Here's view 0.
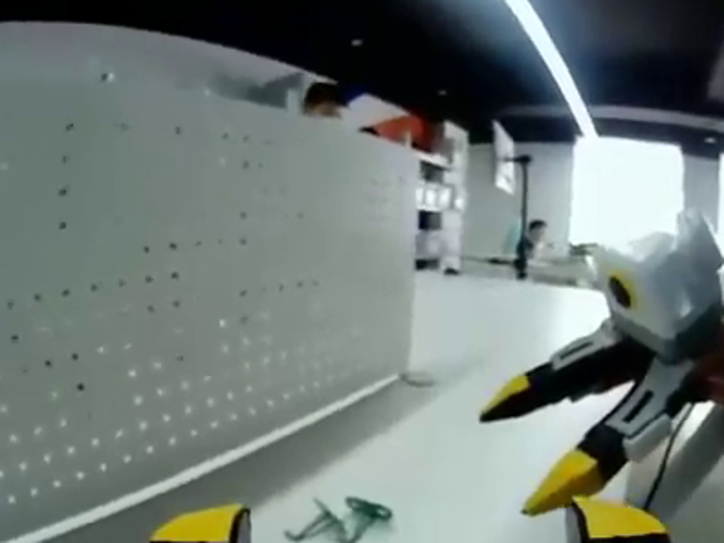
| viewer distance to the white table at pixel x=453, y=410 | 50 cm |
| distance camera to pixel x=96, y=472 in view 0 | 25 cm |
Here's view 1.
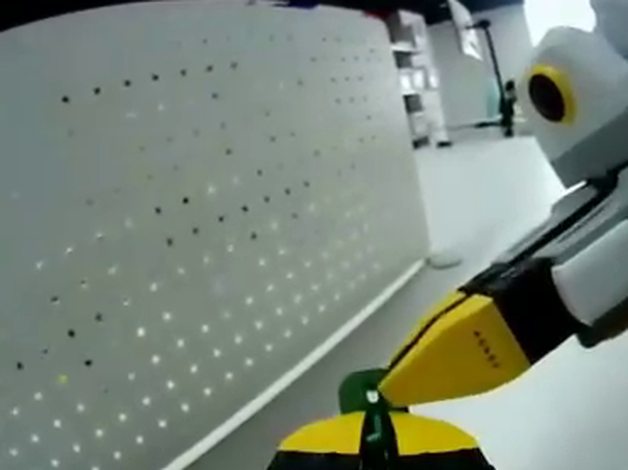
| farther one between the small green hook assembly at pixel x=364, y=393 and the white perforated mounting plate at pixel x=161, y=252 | the white perforated mounting plate |
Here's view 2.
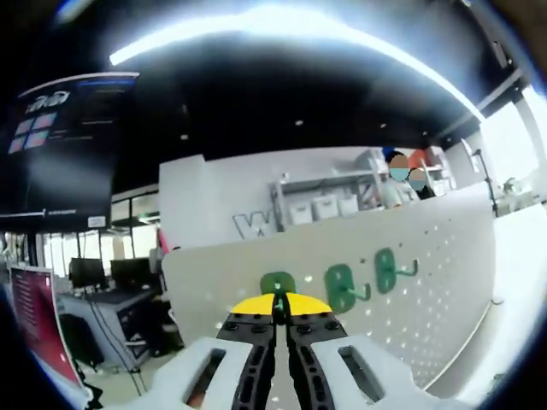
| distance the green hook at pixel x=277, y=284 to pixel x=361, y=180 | 291 cm |
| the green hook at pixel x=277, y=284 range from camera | 12 cm |
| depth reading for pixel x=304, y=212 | 214 cm |
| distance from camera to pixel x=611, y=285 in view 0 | 20 cm |
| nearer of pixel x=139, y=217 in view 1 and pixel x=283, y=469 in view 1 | pixel x=283, y=469 in view 1 |
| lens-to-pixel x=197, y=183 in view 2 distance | 248 cm |
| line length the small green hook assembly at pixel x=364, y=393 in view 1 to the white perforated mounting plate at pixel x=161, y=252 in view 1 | 20 cm |
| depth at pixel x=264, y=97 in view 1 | 32 cm |
